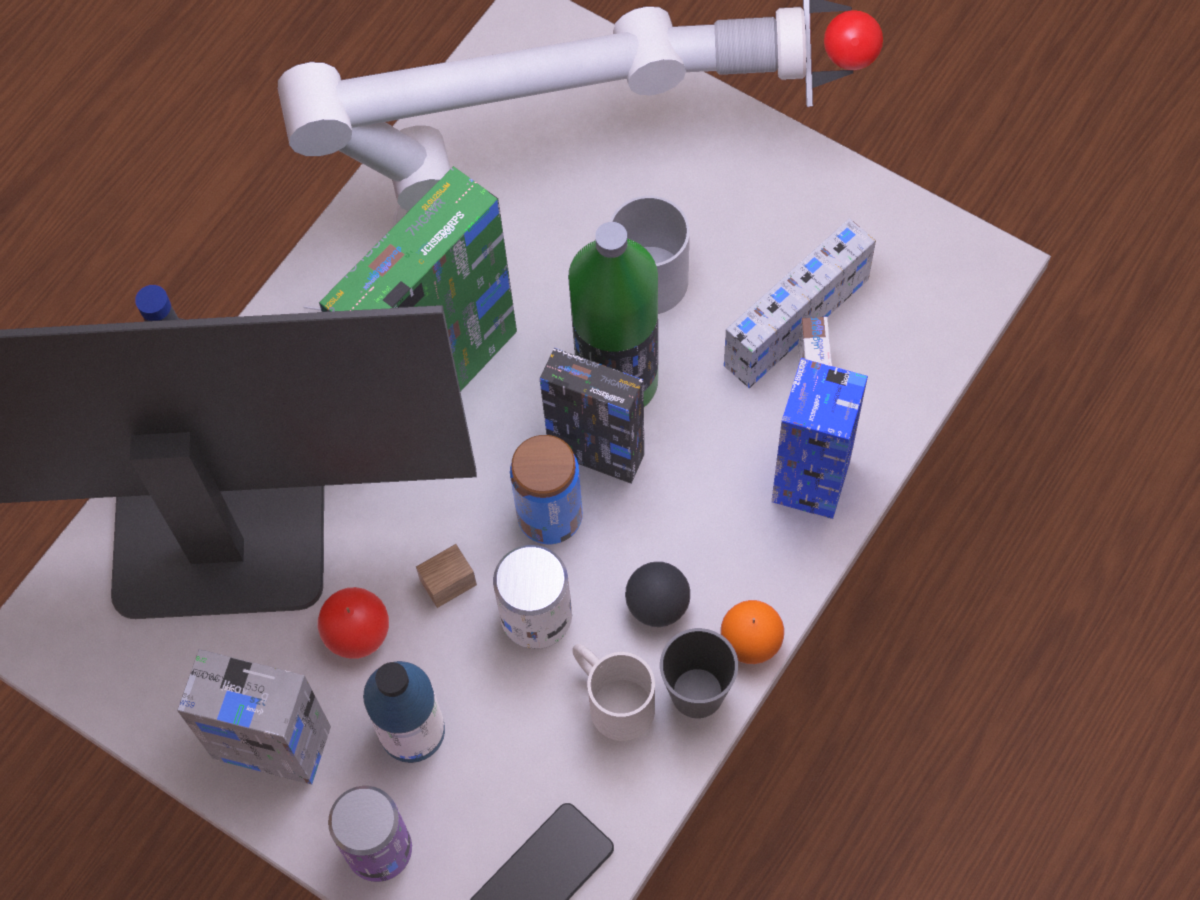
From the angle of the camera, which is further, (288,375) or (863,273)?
(863,273)

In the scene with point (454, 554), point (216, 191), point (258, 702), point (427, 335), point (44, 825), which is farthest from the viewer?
point (216, 191)

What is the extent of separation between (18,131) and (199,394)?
57.41 inches

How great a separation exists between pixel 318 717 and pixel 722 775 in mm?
821

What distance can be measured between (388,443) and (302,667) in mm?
292

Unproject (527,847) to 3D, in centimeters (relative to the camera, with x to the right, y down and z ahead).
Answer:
(-7.1, 38.9, 201.8)

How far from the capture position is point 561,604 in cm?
202.8

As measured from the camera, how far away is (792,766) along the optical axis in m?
2.699

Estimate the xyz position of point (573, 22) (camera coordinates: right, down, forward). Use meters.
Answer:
(-0.031, -0.502, 2.422)

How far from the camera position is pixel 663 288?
2212 millimetres

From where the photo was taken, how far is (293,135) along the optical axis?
2.018 metres

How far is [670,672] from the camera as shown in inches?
80.80

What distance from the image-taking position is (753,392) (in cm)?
222.1

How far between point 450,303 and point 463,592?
0.303 m

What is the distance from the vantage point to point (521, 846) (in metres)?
2.020

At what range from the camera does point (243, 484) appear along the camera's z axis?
2.031m

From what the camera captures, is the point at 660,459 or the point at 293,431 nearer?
the point at 293,431

